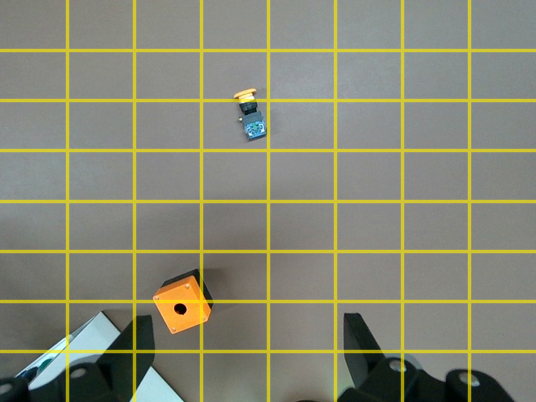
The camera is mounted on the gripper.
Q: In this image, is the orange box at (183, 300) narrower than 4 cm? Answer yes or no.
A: no
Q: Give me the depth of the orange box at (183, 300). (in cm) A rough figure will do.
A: 55
